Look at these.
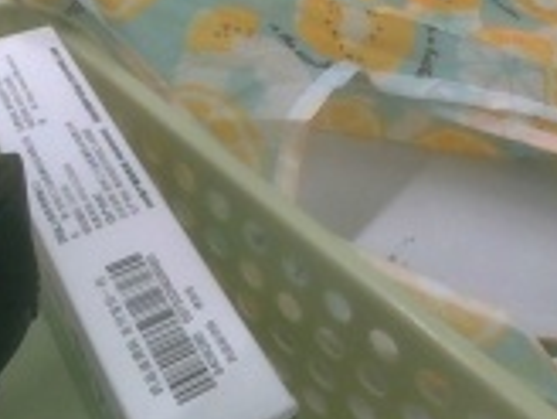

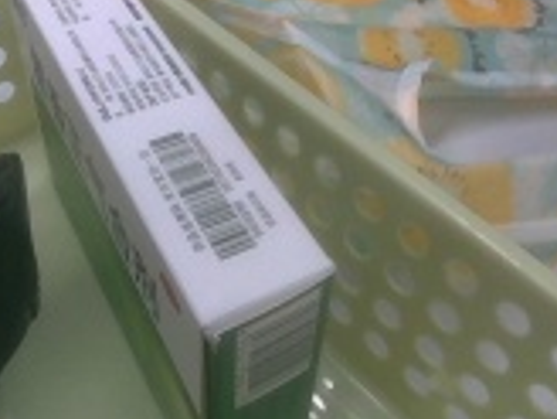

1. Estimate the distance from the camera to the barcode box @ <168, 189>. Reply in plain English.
15.3 cm from the camera.
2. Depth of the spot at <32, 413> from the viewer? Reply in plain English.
The depth is 21.8 cm.
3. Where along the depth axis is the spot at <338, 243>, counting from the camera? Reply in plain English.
The depth is 20.6 cm.
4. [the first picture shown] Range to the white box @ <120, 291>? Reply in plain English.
Looks like 15.5 cm.
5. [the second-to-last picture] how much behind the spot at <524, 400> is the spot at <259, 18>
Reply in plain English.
Approximately 19.2 cm.
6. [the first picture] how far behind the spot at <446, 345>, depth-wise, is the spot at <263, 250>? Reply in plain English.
About 3.5 cm further away.
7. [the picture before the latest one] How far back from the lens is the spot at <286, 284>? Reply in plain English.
Close to 19.9 cm.
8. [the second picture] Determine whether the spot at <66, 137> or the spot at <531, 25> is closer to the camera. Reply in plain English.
The spot at <66, 137> is nearer.
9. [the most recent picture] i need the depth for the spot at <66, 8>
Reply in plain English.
It's 19.4 cm away.
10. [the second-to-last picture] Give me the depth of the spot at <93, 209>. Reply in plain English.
Close to 17.0 cm.
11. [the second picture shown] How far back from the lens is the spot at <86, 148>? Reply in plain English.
18.0 cm, roughly.
